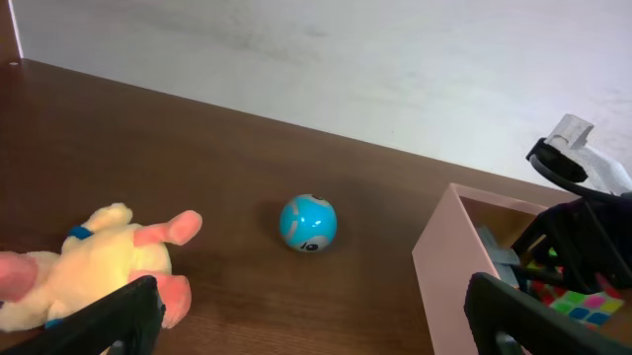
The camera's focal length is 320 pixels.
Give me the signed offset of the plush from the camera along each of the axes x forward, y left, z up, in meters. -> 0.210, 0.134, -0.049
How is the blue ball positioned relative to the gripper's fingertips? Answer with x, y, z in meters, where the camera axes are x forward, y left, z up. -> 0.217, 0.008, -0.002
